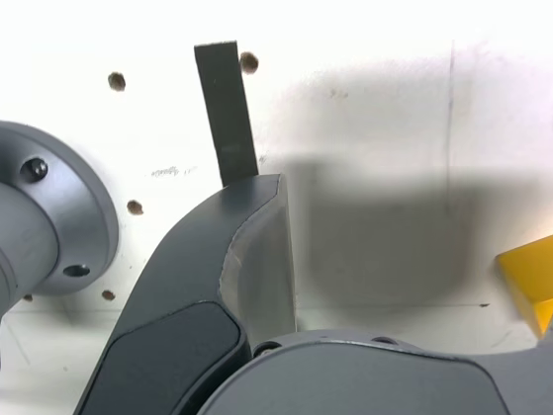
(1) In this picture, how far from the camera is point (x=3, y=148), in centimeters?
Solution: 18.8 cm
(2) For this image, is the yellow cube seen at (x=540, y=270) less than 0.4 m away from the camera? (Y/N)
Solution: Y
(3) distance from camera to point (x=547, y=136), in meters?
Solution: 0.171 m
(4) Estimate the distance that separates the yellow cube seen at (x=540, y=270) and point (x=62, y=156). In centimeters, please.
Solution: 24.0 cm
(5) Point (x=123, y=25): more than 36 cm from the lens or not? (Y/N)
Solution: N
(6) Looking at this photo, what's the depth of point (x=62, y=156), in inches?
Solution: 7.7 in
